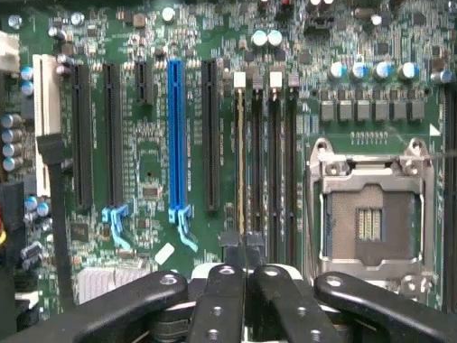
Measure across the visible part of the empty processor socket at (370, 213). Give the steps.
True span ~ 7.6 cm
Endpoints: (308, 213), (435, 213)
Apparent span = 435 - 308 = 127 px
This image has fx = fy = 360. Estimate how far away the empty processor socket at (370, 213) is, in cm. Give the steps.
Distance from the camera = focal length * true span / apparent span = 360 * 7.6 / 127 = 21.5 cm
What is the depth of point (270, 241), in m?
0.219
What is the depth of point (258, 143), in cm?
21.8
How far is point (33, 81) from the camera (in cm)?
22.4
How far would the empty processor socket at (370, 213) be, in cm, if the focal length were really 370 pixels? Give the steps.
Distance from the camera = focal length * true span / apparent span = 370 * 7.6 / 127 = 22.1 cm
